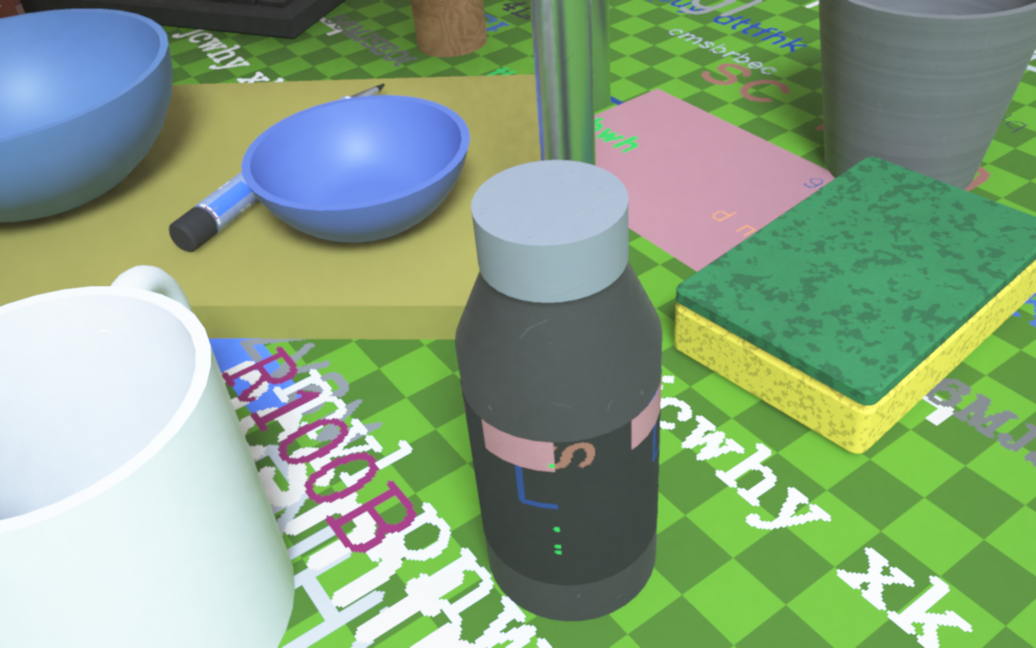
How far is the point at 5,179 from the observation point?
326mm

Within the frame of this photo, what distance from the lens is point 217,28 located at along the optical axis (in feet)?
1.769

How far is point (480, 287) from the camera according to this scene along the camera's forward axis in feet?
0.623

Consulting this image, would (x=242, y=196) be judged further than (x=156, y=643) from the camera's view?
Yes

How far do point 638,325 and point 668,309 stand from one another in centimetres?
13.6

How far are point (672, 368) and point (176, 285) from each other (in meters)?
0.149

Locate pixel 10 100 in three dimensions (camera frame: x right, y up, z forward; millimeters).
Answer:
(-220, 97, 412)

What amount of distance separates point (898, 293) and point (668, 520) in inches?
3.84

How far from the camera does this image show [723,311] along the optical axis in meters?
0.279

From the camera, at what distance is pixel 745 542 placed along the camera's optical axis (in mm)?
247

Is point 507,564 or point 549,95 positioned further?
point 549,95

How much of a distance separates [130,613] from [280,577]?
47mm

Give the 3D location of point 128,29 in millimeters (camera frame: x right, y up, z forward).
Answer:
(-164, 124, 400)

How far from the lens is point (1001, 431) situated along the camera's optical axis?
269 millimetres

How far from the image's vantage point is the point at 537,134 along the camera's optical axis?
39.2 centimetres

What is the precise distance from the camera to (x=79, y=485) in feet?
0.825

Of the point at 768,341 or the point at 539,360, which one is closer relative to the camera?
the point at 539,360
